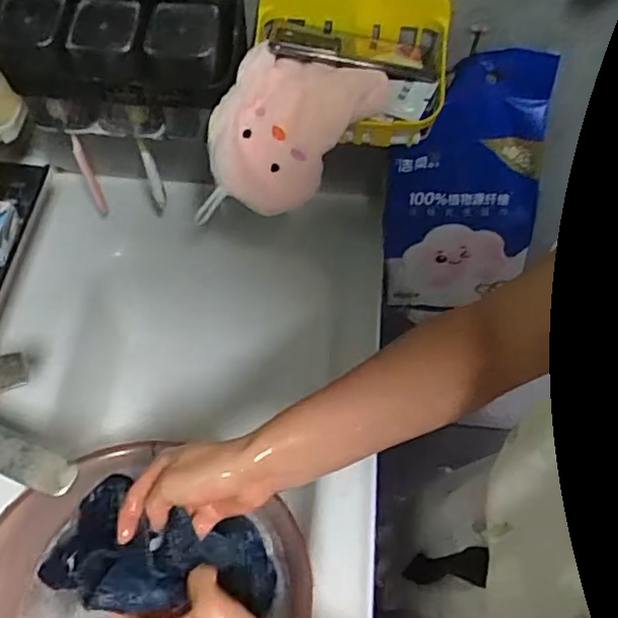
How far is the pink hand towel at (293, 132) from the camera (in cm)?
59.2
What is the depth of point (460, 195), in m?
0.756
